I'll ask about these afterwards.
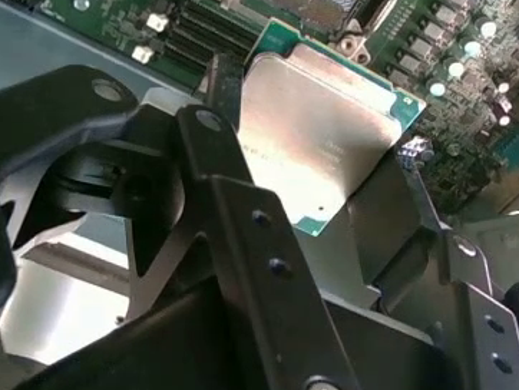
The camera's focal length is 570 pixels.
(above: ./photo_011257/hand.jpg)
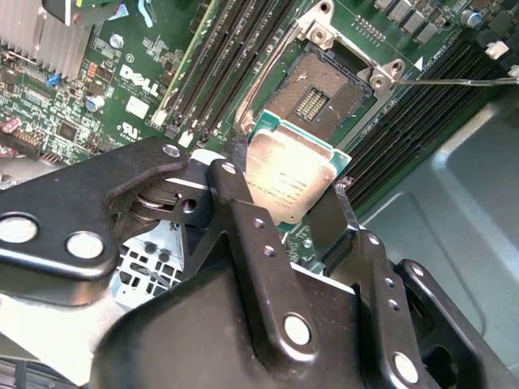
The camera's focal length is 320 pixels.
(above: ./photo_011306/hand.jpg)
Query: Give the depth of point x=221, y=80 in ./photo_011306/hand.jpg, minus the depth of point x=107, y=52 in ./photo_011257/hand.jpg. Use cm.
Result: -11.1 cm.
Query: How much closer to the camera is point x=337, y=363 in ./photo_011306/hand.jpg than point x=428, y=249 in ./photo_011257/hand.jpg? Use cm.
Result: 6.1 cm.
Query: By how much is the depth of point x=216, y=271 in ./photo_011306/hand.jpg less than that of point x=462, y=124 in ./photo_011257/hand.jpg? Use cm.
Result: 25.7 cm.
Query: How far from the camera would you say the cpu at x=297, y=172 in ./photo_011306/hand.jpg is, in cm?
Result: 14.3 cm.
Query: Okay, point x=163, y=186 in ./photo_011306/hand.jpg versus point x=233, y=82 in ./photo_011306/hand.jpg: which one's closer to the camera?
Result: Point x=163, y=186 in ./photo_011306/hand.jpg.
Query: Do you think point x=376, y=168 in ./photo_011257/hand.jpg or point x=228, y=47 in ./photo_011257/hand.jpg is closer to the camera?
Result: Point x=376, y=168 in ./photo_011257/hand.jpg.
